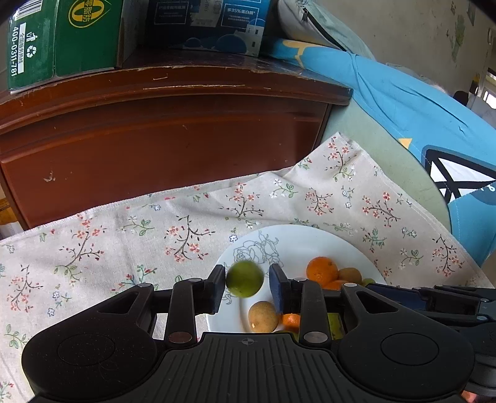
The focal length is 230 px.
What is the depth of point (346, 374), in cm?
4.4
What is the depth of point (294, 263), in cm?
24.4
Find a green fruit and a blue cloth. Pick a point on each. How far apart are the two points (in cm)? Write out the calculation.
Green fruit: pixel (245, 276), depth ≈ 14.3 cm
Blue cloth: pixel (405, 105), depth ≈ 22.1 cm
Offset across the image ≈ 26.9 cm
Depth offset = 22.1 − 14.3 = 7.8 cm
Straight-line distance = √(offset across the image² + depth offset²) = √(26.9² + 7.8²) = 28.0 cm
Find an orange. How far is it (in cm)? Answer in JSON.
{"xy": [321, 269], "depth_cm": 21.4}
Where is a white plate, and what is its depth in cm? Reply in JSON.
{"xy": [288, 245], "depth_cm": 25.5}
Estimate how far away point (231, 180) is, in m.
0.314
